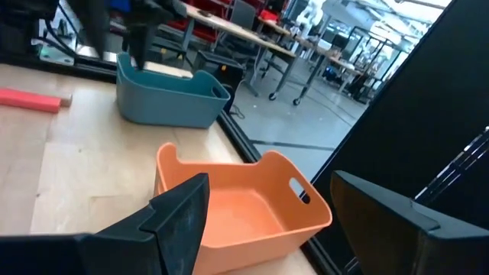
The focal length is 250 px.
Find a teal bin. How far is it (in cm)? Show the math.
Position in the image: (162, 99)
Edges: (116, 84), (221, 109)
Apparent size = √((221 − 116)² + (109 − 84)²) = 108 px
Real size ≈ 18.8 cm
Depth = focal length × real size ÷ apparent size = 250 × 18.8 ÷ 108 = 43.5 cm
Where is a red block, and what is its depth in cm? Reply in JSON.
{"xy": [17, 98], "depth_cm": 33.9}
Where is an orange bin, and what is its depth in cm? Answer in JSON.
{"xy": [262, 221], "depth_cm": 35.4}
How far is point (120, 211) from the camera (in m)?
0.279
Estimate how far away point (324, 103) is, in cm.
500.2
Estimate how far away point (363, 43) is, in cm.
491.6
